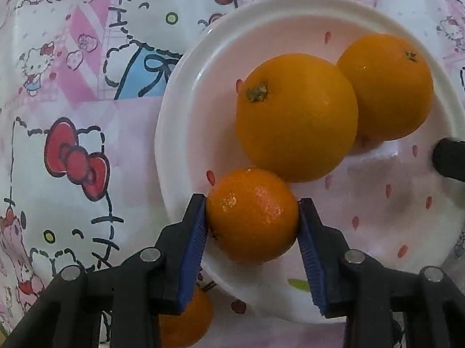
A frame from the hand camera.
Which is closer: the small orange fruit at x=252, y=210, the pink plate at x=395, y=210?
the small orange fruit

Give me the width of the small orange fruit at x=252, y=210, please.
3.6 centimetres

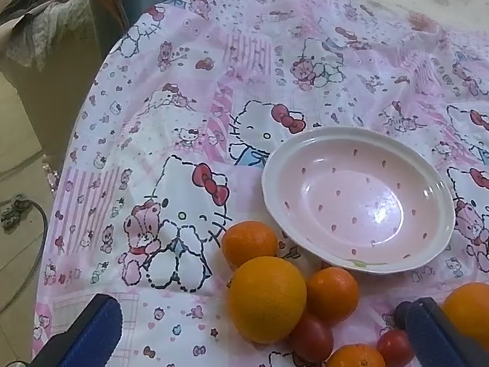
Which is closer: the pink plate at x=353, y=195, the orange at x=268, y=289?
the orange

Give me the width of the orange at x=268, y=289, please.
5.2 centimetres

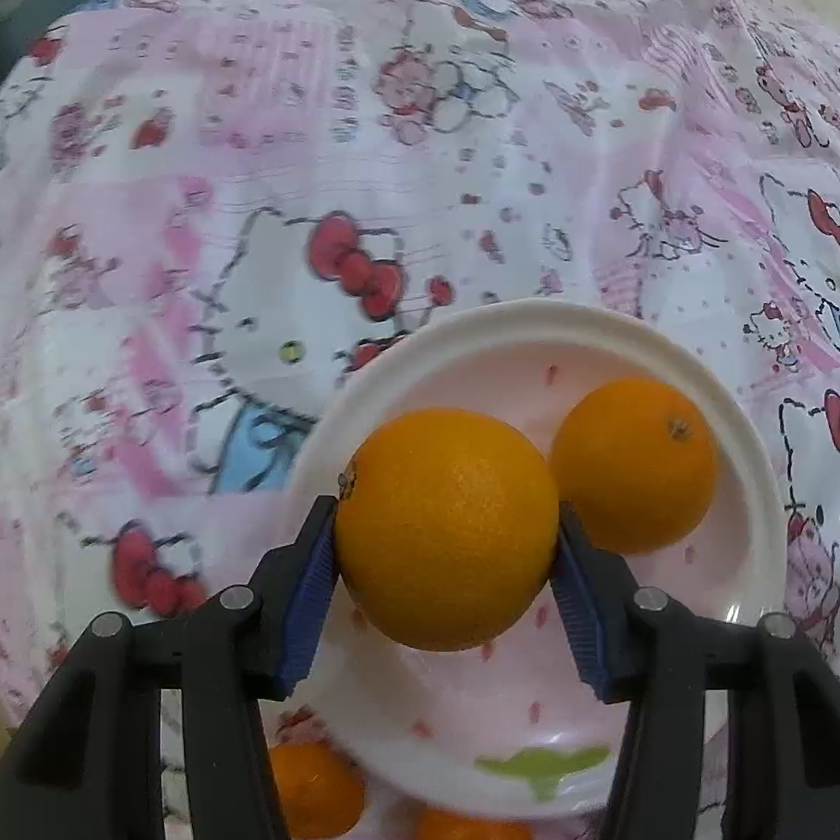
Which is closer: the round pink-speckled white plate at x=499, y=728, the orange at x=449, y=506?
the orange

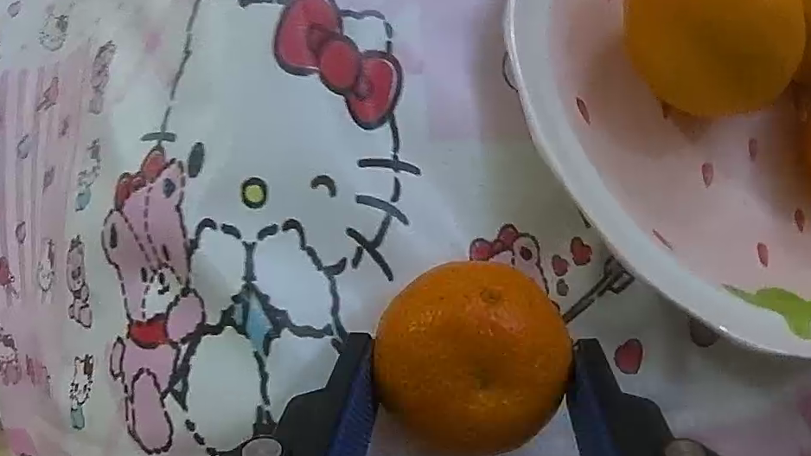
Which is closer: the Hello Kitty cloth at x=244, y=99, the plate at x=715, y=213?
the Hello Kitty cloth

